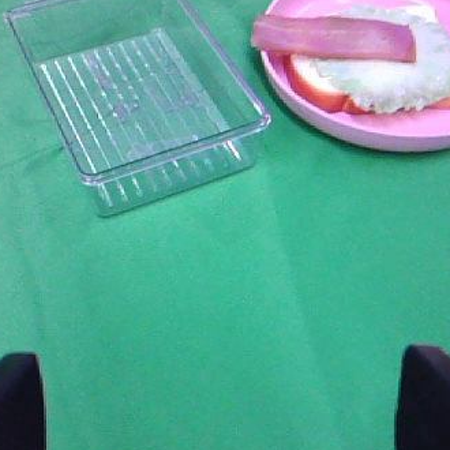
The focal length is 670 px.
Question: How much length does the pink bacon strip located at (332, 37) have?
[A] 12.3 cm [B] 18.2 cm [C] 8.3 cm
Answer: [A]

